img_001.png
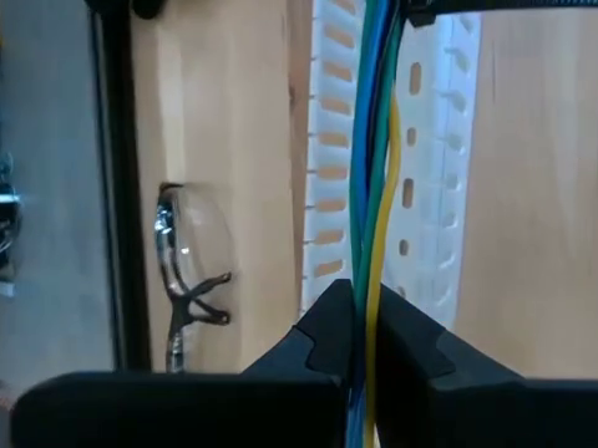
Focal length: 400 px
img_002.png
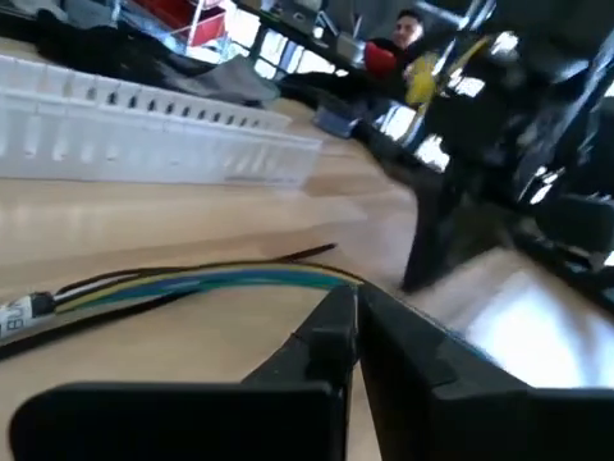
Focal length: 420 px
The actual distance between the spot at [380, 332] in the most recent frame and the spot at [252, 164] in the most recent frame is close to 27 cm.
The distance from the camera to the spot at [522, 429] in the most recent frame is 3 cm.
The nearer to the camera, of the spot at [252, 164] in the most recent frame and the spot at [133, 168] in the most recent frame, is the spot at [133, 168] in the most recent frame.
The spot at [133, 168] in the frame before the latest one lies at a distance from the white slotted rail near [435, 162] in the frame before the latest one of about 23 cm.
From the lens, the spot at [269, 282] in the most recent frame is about 25 cm away.
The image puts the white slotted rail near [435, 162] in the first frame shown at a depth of 17 cm.
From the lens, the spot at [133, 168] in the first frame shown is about 30 cm away.
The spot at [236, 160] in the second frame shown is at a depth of 32 cm.
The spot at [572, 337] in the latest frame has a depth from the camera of 38 cm.
